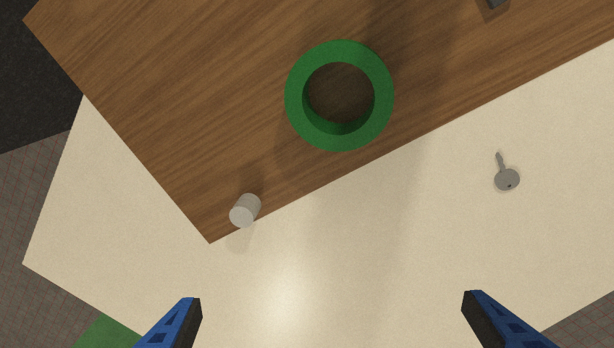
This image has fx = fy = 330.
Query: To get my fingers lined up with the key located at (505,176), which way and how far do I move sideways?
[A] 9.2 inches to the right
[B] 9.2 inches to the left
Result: [A] 9.2 inches to the right
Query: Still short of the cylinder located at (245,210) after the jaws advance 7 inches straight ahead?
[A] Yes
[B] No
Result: [A] Yes
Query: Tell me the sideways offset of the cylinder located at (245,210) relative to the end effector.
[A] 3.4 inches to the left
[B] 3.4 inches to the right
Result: [A] 3.4 inches to the left
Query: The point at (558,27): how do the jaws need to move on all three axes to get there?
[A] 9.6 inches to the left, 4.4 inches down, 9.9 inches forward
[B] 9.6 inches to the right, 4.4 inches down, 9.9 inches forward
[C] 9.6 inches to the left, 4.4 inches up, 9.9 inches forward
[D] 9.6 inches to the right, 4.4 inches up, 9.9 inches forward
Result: [D] 9.6 inches to the right, 4.4 inches up, 9.9 inches forward
